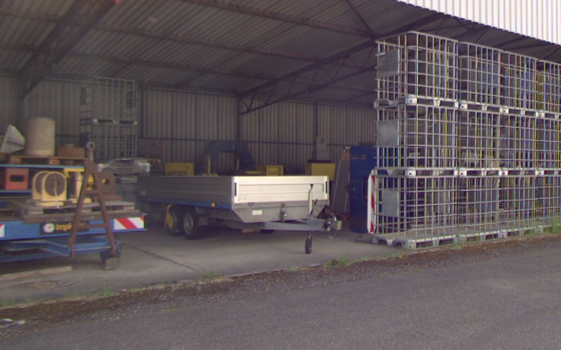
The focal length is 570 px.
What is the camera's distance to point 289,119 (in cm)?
2459

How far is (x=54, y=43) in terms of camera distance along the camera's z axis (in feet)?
55.0

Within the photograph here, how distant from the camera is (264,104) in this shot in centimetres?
2156

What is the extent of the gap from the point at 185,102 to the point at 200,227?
41.3 feet

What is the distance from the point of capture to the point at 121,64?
62.7 feet

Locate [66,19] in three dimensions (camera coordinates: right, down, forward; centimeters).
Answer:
(-487, -348, 1406)

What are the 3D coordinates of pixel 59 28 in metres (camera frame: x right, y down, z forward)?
(-5.15, -3.38, 14.47)

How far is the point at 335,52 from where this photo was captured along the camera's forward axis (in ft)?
59.2

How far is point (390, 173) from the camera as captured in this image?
30.8 feet

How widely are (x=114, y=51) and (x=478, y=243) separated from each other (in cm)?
1246

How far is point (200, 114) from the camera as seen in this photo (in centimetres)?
2253

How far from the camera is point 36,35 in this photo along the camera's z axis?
1604cm

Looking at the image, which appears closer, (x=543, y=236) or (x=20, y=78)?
(x=543, y=236)

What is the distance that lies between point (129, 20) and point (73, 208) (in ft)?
27.6

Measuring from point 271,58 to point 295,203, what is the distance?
9997 millimetres

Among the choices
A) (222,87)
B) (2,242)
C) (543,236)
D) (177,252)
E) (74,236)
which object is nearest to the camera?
(74,236)

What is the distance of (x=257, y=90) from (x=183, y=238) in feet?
39.7

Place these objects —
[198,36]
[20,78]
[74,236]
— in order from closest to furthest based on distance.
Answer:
1. [74,236]
2. [198,36]
3. [20,78]

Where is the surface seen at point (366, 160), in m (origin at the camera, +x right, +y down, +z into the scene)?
(1.71, -0.28, 11.08)

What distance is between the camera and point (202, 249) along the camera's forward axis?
924 cm

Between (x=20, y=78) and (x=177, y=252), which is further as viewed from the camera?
(x=20, y=78)

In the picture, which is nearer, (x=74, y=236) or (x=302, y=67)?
(x=74, y=236)

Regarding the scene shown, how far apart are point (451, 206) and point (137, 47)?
34.3ft
